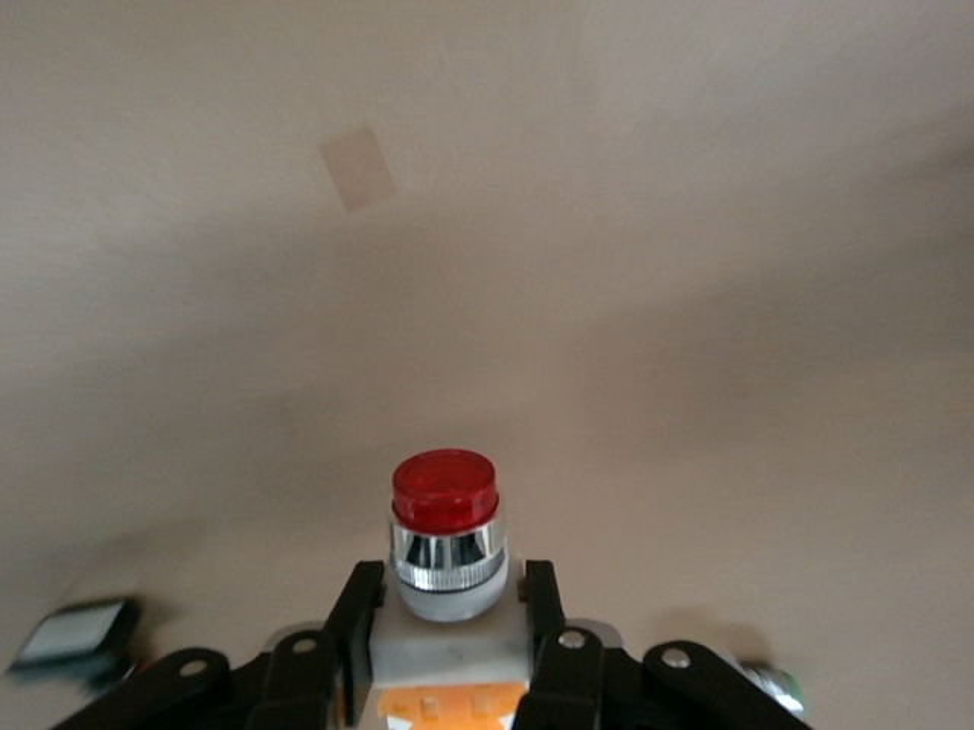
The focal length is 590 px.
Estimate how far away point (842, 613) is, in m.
0.338
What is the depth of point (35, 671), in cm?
29.1
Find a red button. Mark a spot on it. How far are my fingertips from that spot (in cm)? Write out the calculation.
Where the fingertips would meet: at (454, 594), depth ≈ 16.4 cm
Red button: at (445, 490), depth ≈ 13.1 cm
Forward = object depth − fingertip depth = 13.1 − 16.4 = -3.3 cm
Right of the fingertips ≈ 0.0 cm
Down from the fingertips ≈ -3.6 cm
Total distance = √(forward² + right² + down²) = √((-3.3)² + 0.0² + (-3.6)²) = 4.9 cm
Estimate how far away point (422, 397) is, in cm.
28.1
